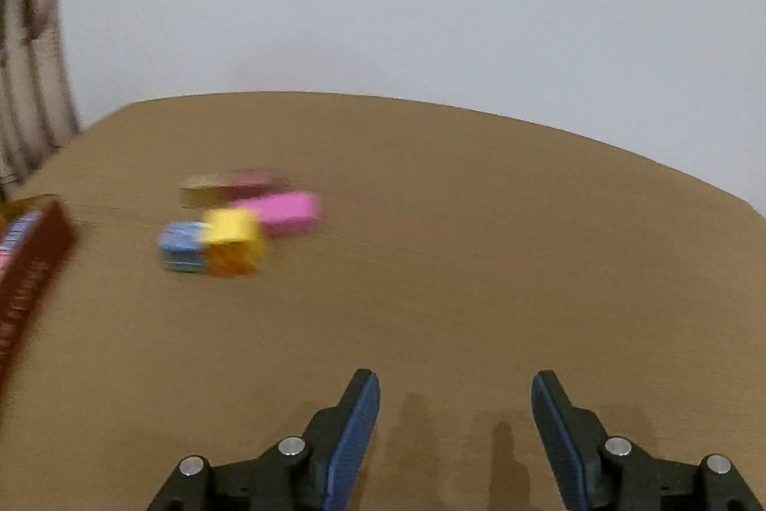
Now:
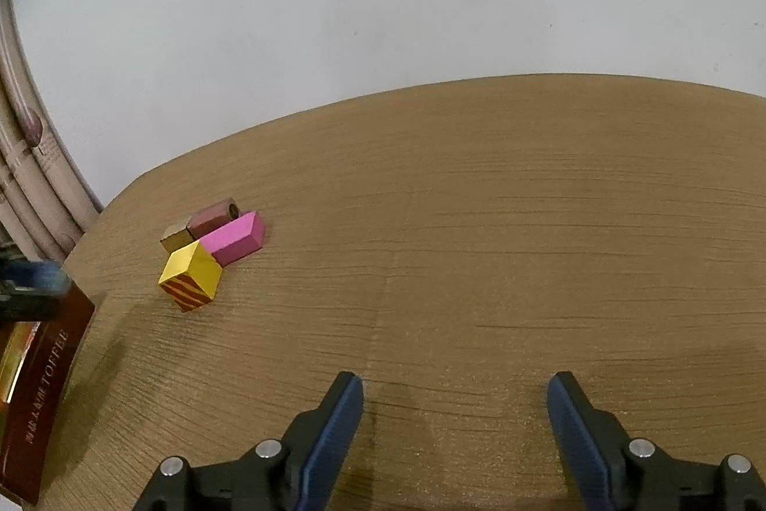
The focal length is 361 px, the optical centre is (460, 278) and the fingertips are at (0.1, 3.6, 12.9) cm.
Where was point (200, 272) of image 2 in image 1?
[250, 245]
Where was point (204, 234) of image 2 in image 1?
[245, 198]
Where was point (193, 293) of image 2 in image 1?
[233, 262]
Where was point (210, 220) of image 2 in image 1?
[252, 184]
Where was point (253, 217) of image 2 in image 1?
[314, 201]
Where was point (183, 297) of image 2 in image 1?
[219, 264]
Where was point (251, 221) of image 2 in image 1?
[314, 206]
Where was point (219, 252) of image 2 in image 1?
[272, 225]
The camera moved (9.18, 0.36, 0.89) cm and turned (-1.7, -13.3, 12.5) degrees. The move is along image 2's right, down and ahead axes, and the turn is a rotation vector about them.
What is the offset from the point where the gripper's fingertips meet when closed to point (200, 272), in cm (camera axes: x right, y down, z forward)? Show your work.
In image 1: (250, 245)
Lens distortion: too large to triangulate
Estimated depth ≈ 18.8 cm
Right of the camera ≈ -16.8 cm
Down from the camera ≈ -0.4 cm
From the fingertips = (right, down, depth) − fingertips = (-16.8, -0.4, 18.8) − (0.1, 3.6, 12.9) = (-16.9, -4.0, 5.9) cm
Between the fingers? no
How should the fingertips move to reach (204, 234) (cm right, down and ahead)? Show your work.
In image 1: (245, 198)
Lens distortion: too large to triangulate
Estimated depth ≈ 22.0 cm
Right of the camera ≈ -19.3 cm
Down from the camera ≈ -3.3 cm
From the fingertips = (right, down, depth) − fingertips = (-19.3, -3.3, 22.0) − (0.1, 3.6, 12.9) = (-19.4, -6.9, 9.1) cm
Between the fingers? no
